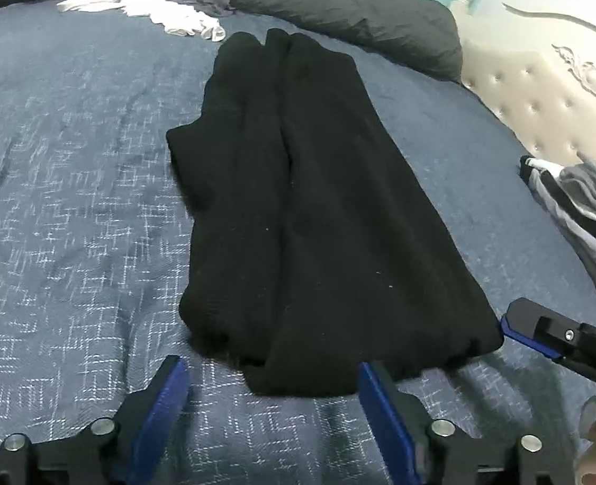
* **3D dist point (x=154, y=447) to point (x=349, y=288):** 12.3 centimetres.
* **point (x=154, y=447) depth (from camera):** 6.7 centimetres.
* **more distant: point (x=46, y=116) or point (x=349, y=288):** Point (x=46, y=116).
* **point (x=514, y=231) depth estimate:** 42.7 centimetres.
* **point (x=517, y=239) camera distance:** 41.3 centimetres.
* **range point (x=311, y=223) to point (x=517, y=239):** 39.6 centimetres.
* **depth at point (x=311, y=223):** 18.6 centimetres.
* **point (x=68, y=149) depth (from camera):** 20.2 centimetres.
